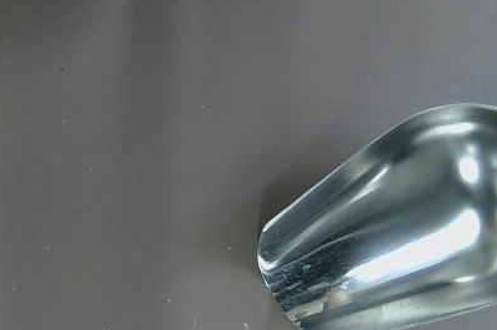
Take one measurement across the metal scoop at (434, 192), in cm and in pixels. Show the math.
True size: about 9.8 cm
Endpoints: (414, 117), (466, 310)
Size in pixels = sqrt((466 - 414)^2 + (310 - 117)^2) = 200 px
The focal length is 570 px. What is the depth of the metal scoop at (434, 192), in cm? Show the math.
Distance from the camera = focal length * true size / size in pixels = 570 * 9.8 / 200 = 27.9 cm
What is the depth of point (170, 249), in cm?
31.4
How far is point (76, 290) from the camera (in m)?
0.316
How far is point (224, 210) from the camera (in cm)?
31.2
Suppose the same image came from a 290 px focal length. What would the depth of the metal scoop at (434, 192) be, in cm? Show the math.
Distance from the camera = focal length * true size / size in pixels = 290 * 9.8 / 200 = 14.2 cm
